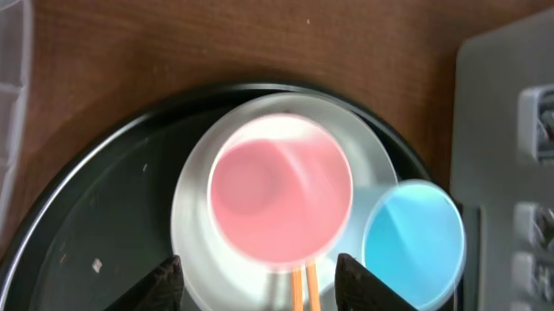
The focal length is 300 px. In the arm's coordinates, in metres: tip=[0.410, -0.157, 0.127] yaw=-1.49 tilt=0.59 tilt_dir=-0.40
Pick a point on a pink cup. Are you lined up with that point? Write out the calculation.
Pink cup: at (280, 183)
Going straight down, the gripper lands at: (207, 221)
Error right in the picture ≈ 0.054 m
Error up in the picture ≈ 0.029 m
Picture right, in the arm's axes = (cos(yaw), sin(yaw)) = (cos(-1.49), sin(-1.49)) = (0.081, -0.997)
Picture up, in the arm's axes = (-sin(yaw), cos(yaw)) = (0.997, 0.081)
Move = error right × picture right + error up × picture up = 0.054 × (0.081, -0.997) + 0.029 × (0.997, 0.081) = (0.033, -0.051) m
New position = tip + move = (0.410, -0.157) + (0.033, -0.051) = (0.443, -0.208) m
Length of the move = √(0.033² + (-0.051)²) = 0.061 m
Lined up (within 0.02 m)? 0.061 ≥ 0.02, so no
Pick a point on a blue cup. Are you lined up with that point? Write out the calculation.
Blue cup: at (412, 229)
Going straight down, the gripper lands at: (207, 221)
Error right in the picture ≈ 0.133 m
Error up in the picture ≈ -0.003 m
Picture right, in the arm's axes = (cos(yaw), sin(yaw)) = (cos(-1.49), sin(-1.49)) = (0.081, -0.997)
Picture up, in the arm's axes = (-sin(yaw), cos(yaw)) = (0.997, 0.081)
Move = error right × picture right + error up × picture up = 0.133 × (0.081, -0.997) + (-0.003) × (0.997, 0.081) = (0.008, -0.133) m
New position = tip + move = (0.410, -0.157) + (0.008, -0.133) = (0.418, -0.290) m
Length of the move = √(0.008² + (-0.133)²) = 0.133 m
Lined up (within 0.02 m)? 0.133 ≥ 0.02, so no
